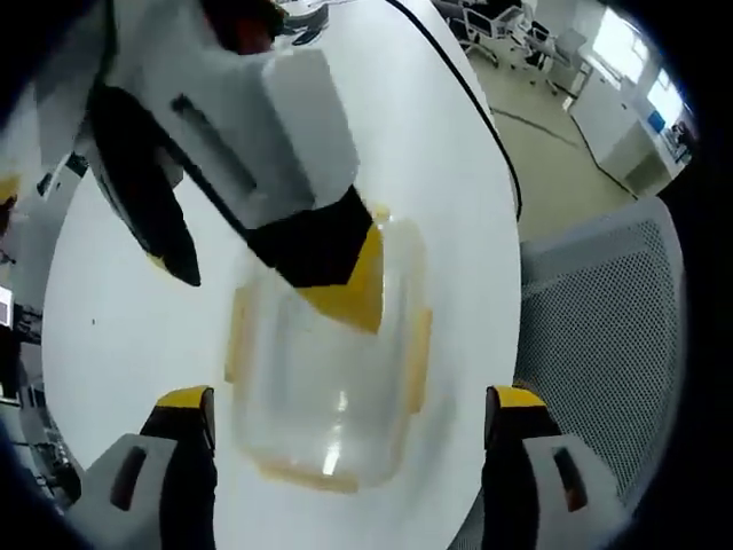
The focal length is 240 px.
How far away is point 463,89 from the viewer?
28.3cm

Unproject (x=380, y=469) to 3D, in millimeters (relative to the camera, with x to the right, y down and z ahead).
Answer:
(17, 170, 167)

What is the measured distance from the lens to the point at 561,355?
164mm

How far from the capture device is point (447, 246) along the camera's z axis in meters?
0.215

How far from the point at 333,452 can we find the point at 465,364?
0.456 ft

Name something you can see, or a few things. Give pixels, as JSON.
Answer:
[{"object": "clear plastic food container", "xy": [325, 384]}, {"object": "mesh chair", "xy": [584, 311]}, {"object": "white table", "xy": [125, 332]}]

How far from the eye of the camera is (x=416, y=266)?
212 millimetres

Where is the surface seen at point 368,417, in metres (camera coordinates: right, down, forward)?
(0.005, 0.118, 0.181)

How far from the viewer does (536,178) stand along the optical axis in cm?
108.6

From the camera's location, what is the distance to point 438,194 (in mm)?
230

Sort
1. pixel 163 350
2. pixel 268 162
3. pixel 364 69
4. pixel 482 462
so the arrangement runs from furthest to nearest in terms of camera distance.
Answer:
pixel 364 69, pixel 163 350, pixel 482 462, pixel 268 162

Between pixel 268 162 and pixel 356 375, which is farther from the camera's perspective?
pixel 356 375

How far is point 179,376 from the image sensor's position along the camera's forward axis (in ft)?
0.634

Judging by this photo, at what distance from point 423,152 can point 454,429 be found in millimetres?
284

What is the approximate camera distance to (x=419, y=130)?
25.5 centimetres

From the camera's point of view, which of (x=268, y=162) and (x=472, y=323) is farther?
(x=472, y=323)

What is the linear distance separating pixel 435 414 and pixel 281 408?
135 mm

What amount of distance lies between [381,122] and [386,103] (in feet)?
0.151
